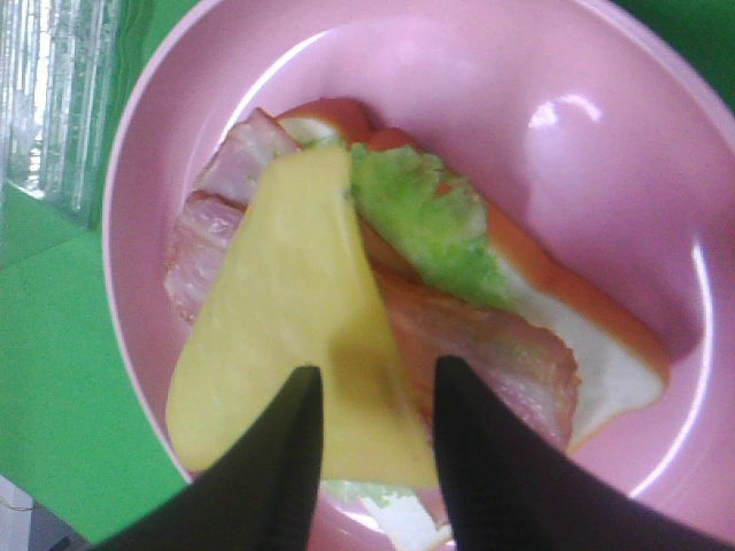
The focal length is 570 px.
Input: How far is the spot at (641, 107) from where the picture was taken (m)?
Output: 0.133 meters
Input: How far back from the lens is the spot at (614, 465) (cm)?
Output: 17.1 centimeters
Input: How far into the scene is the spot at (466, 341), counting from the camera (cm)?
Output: 14.0 centimeters
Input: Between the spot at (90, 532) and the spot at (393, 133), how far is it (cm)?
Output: 30.9 centimeters
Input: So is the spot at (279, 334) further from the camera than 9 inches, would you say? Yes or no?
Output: no
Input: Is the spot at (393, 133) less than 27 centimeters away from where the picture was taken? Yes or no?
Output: yes
